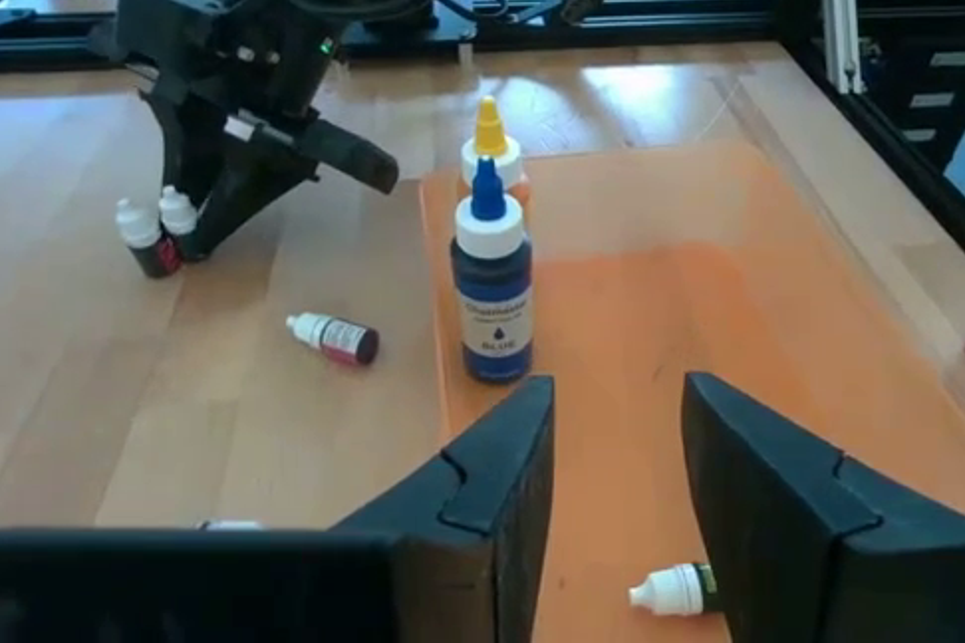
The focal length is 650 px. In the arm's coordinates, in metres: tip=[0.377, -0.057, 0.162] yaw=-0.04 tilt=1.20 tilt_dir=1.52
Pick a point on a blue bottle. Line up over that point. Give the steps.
Blue bottle: at (491, 255)
Where the gripper would land: below the image
Offset right in the image: about -0.037 m
Offset up in the image: about 0.137 m
Image right, in the arm's axes = (cos(yaw), sin(yaw)) = (cos(-0.04), sin(-0.04)) = (0.999, -0.040)
Image up, in the arm's axes = (-sin(yaw), cos(yaw)) = (0.040, 0.999)
Move = offset right * image right + offset up * image up = -0.037 * (0.999, -0.040) + 0.137 * (0.040, 0.999) = (-0.031, 0.138) m
Goal = tip + move = (0.377, -0.057) + (-0.031, 0.138) = (0.346, 0.081) m
Distance to move = sqrt((-0.031)^2 + 0.138^2) = 0.141 m
Lined up before moving (within 0.02 m)? 0.141 >= 0.02, so no
